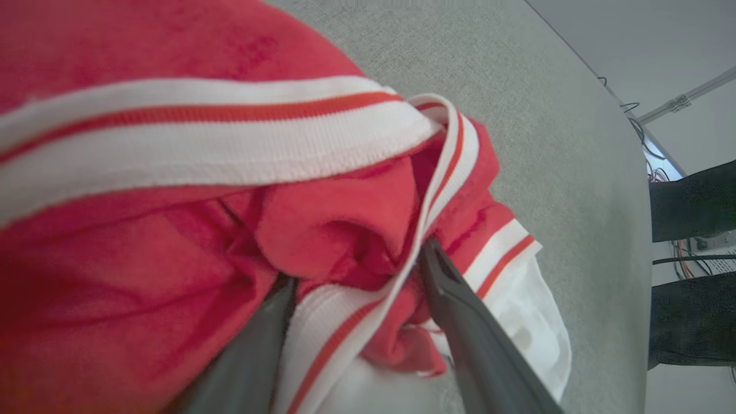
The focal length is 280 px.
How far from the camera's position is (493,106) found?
0.18m

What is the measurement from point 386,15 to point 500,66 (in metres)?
0.10

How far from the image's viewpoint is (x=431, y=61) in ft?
0.57

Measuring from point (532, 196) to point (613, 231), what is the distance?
98 mm

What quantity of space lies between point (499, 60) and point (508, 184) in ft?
0.36

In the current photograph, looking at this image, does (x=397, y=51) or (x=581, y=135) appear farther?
(x=581, y=135)

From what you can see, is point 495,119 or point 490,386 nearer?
point 490,386

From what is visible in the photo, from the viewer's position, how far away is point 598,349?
0.16 meters

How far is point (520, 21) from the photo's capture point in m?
0.26

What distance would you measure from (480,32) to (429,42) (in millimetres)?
66

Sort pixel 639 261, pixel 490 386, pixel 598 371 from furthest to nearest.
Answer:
pixel 639 261 → pixel 598 371 → pixel 490 386

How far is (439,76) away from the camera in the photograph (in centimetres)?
17.1

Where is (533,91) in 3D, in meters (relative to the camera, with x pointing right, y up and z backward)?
(0.130, 0.083, -0.217)

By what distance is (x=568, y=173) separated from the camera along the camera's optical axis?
19.9 cm

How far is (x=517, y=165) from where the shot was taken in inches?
6.81

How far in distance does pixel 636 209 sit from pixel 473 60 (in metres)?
0.20

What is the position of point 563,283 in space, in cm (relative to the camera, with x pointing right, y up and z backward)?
(11.3, -4.9, -15.9)

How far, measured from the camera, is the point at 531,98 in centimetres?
21.2

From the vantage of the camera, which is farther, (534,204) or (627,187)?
(627,187)

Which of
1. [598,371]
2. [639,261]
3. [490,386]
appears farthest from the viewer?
[639,261]

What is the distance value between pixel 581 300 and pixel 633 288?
8.0 cm

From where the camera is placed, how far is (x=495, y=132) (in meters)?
0.17

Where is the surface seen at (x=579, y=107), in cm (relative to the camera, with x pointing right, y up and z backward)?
(19.2, 8.0, -24.8)
